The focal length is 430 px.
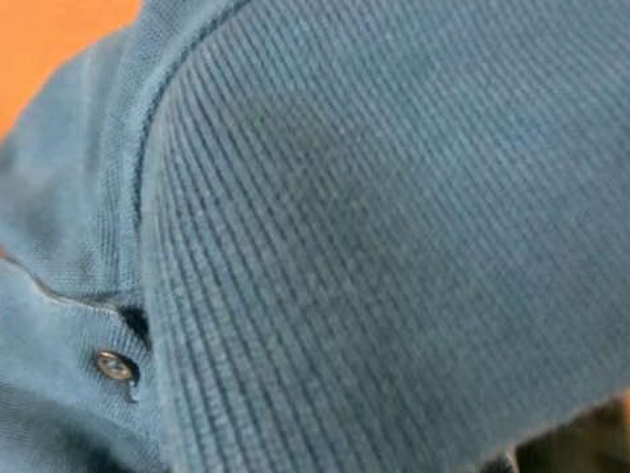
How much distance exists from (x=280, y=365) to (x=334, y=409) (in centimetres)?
1.0

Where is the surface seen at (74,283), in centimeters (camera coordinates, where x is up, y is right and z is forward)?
(-1.1, -5.7, 9.9)

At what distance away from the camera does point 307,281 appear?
0.070 meters

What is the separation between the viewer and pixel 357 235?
72 millimetres

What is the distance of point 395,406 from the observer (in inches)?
2.53

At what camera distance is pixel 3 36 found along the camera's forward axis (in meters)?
0.222

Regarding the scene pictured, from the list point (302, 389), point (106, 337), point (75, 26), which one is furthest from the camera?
point (75, 26)

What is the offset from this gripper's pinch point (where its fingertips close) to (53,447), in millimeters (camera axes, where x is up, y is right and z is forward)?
(-17, -60, 5)

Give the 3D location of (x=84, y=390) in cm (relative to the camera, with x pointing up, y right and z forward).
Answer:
(-3.6, -5.3, 9.7)

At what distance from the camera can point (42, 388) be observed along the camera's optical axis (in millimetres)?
102

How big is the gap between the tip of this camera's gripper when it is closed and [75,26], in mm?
215

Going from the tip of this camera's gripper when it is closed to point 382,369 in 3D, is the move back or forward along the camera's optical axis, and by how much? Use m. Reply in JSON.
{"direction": "back", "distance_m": 0.029}

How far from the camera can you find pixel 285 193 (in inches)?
2.91

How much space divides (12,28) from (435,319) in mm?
259

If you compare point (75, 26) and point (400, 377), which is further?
point (75, 26)

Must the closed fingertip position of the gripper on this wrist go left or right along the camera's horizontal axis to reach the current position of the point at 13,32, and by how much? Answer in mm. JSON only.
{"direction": "left", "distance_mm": 155}

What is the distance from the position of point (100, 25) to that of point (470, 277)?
22.0 centimetres

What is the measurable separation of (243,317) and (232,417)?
0.015 m

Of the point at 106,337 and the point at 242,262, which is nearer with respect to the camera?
the point at 242,262

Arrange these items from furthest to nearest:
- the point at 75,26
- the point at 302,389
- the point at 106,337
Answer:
the point at 75,26 → the point at 106,337 → the point at 302,389

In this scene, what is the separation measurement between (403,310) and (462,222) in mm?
18

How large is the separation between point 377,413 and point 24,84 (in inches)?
11.97

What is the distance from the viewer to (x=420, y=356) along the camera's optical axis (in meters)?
0.067

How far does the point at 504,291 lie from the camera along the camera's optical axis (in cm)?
7.0

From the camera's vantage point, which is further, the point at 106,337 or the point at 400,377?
the point at 106,337

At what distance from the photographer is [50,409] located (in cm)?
10.2

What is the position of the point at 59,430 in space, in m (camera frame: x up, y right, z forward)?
(-0.047, -0.062, 0.101)
